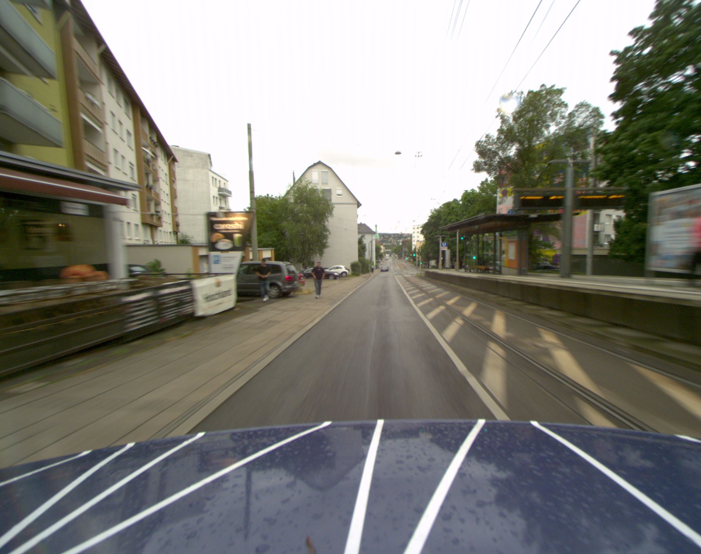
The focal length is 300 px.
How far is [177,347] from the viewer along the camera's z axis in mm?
6483

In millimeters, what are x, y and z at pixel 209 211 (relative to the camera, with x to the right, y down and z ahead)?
(-25352, -12073, 57924)

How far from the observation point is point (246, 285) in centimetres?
1379

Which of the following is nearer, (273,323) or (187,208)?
(273,323)

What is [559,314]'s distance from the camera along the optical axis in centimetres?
806

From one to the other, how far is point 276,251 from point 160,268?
22.4 metres

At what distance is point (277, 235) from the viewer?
39835mm

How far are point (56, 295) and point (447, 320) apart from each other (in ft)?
35.7

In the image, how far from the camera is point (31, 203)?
7.56m

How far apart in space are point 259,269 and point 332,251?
34.3 metres

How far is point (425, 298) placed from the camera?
20742mm

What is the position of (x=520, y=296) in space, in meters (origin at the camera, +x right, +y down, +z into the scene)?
(6.77, 0.76, 11.19)

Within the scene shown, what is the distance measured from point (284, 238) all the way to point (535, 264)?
3364 centimetres

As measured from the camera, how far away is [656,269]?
6376mm

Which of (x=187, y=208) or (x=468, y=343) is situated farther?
(x=187, y=208)

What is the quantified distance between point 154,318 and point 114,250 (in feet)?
14.8

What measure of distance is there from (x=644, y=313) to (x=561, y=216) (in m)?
4.39

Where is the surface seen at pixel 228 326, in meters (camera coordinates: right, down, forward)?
(-3.21, 1.31, 8.46)

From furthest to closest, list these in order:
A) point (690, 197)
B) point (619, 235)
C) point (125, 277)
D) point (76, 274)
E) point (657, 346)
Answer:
point (619, 235) → point (690, 197) → point (125, 277) → point (76, 274) → point (657, 346)

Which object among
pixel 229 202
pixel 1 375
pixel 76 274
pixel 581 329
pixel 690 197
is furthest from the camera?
pixel 229 202

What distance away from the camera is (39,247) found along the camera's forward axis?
9629 millimetres

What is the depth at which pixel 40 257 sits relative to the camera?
31.9 feet

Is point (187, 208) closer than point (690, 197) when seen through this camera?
No
